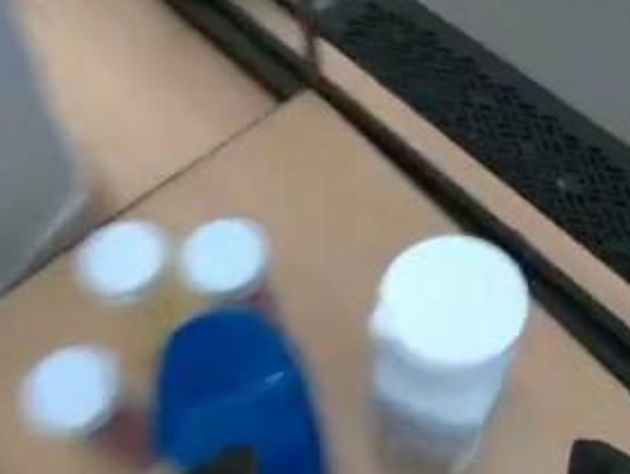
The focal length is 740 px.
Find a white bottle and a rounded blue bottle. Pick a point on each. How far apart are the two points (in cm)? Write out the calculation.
White bottle: pixel (449, 350), depth: about 18.6 cm
Rounded blue bottle: pixel (236, 418), depth: about 17.7 cm
Offset in the image plane: about 5.5 cm
Depth offset = 18.6 - 17.7 = 0.9 cm
Distance = sqrt(offset in the image plane^2 + depth offset^2) = sqrt(5.5^2 + 0.9^2) = 5.6 cm
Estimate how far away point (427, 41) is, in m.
0.749
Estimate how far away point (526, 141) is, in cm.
69.6
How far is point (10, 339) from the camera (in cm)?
29.6
